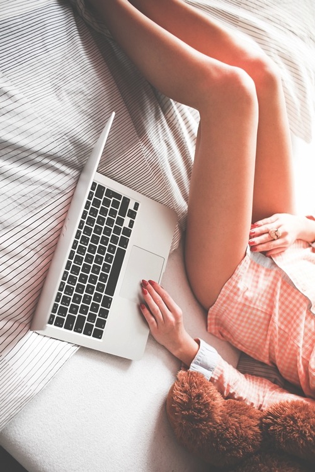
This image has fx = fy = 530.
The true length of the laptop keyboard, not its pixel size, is 256 mm.
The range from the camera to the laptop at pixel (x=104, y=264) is 940 mm.
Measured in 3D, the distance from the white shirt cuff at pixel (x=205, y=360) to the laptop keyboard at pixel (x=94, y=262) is 280 mm.
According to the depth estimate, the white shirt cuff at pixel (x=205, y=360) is 985 mm from the camera.
